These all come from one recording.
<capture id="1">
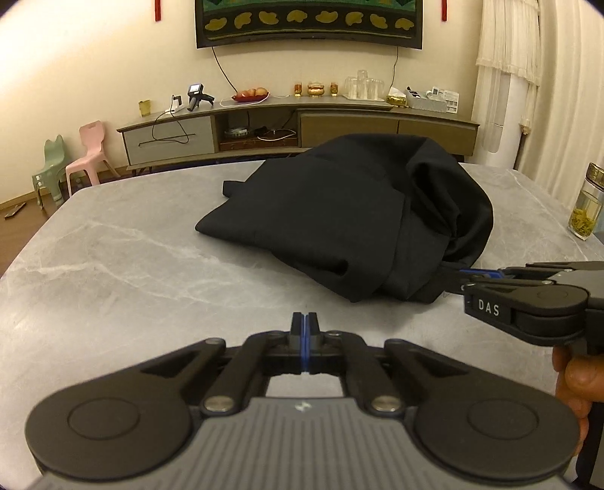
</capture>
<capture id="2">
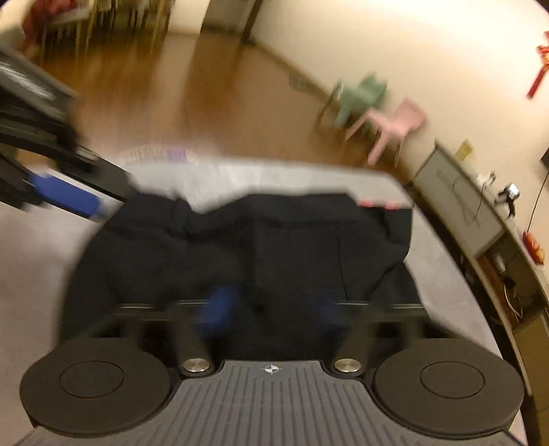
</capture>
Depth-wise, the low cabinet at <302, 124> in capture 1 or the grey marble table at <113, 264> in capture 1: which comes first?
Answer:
grey marble table
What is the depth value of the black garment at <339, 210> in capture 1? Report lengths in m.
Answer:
0.32
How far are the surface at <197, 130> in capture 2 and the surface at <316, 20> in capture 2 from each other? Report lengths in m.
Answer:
2.36
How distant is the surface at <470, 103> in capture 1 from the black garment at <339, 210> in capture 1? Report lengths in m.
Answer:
2.14
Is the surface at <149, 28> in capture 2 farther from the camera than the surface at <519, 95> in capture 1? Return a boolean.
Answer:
True
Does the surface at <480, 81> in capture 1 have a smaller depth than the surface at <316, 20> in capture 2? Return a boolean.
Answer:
True
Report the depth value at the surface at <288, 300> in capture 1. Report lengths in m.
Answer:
0.28
